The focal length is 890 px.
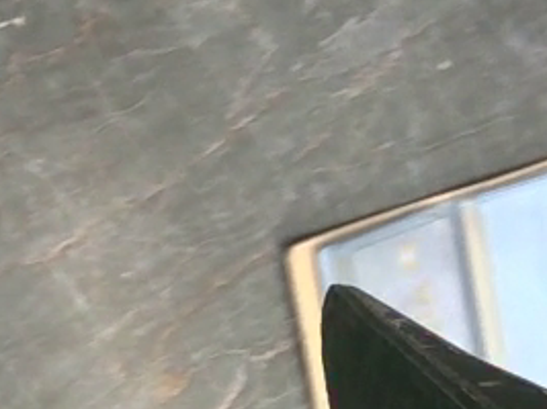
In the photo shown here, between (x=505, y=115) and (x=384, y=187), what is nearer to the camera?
(x=384, y=187)

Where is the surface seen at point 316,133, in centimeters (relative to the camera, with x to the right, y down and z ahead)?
(1.6, -2.9, 37.5)

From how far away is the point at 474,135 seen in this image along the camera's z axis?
414mm

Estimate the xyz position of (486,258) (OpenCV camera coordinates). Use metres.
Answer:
(0.090, 0.024, 0.413)

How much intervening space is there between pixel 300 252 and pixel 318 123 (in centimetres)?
5.4

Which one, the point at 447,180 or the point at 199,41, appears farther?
the point at 447,180

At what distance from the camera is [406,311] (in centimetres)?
39.2

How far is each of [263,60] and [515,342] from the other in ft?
0.57

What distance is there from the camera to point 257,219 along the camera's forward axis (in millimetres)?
364

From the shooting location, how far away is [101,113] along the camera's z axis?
328 mm

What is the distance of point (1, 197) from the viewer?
0.31m

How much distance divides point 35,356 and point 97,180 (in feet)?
0.23

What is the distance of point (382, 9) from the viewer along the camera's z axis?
0.39 metres

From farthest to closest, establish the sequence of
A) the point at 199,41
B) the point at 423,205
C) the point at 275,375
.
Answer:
1. the point at 423,205
2. the point at 275,375
3. the point at 199,41

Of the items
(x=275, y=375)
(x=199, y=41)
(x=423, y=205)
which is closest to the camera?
(x=199, y=41)

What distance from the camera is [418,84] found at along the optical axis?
0.40 m

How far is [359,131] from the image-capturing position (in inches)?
15.14

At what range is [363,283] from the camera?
14.96 inches

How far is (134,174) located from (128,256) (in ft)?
0.10

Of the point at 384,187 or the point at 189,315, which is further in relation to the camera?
the point at 384,187

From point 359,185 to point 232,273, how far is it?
0.07m

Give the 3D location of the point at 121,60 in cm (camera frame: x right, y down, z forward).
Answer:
(-5.7, -5.5, 33.1)

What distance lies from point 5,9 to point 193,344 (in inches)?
5.88
